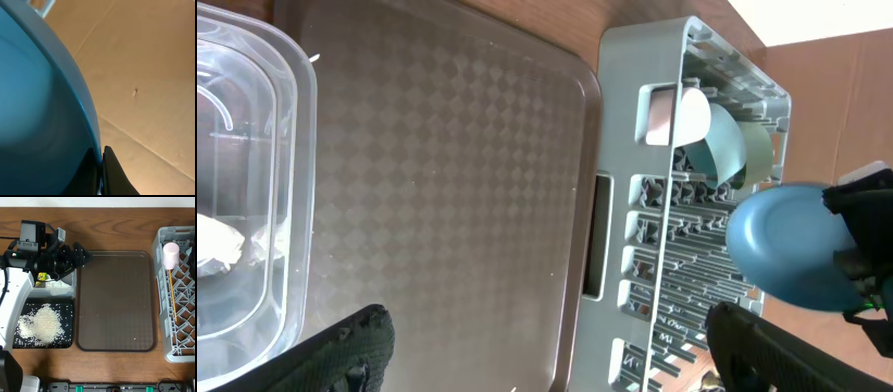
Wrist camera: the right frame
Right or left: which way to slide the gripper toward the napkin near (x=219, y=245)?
left
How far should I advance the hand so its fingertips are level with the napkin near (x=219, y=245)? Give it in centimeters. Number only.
8.2
